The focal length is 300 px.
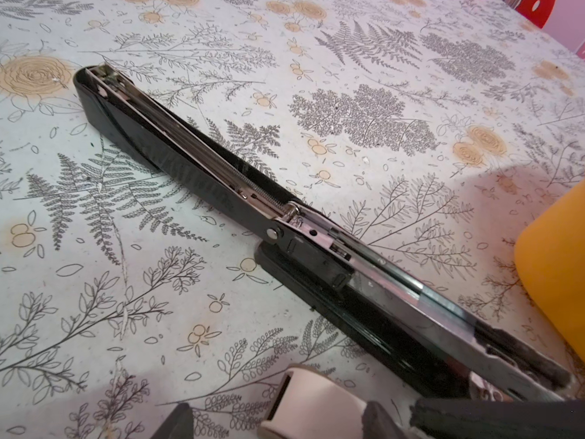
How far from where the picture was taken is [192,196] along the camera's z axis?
0.174 metres

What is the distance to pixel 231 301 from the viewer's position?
0.142m

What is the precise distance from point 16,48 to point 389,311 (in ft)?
0.958

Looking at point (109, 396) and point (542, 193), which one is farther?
point (542, 193)

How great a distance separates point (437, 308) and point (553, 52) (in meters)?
0.580

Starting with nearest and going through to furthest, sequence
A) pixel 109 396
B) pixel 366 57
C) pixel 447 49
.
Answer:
pixel 109 396 < pixel 366 57 < pixel 447 49

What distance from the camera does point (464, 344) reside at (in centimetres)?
12.3

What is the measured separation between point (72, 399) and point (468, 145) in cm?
32.7

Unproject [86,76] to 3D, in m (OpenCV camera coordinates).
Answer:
(-0.116, -0.074, 0.168)

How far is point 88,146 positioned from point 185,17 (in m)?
0.178

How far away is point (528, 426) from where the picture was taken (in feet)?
0.246

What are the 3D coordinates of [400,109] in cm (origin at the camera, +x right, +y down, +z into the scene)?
(9.9, -9.4, 29.0)

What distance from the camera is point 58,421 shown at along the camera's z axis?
0.326 feet

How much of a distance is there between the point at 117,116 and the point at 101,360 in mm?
120

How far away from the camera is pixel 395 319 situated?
14.1 centimetres

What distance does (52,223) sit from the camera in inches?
5.63

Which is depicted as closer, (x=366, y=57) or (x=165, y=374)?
(x=165, y=374)

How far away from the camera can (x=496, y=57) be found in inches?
16.92

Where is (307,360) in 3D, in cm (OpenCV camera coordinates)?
(0.7, 6.3, 13.5)

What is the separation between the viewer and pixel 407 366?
137mm

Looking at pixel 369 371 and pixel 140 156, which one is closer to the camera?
pixel 369 371

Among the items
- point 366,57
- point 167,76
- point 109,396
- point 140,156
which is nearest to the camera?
point 109,396

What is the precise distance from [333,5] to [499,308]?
0.374 metres
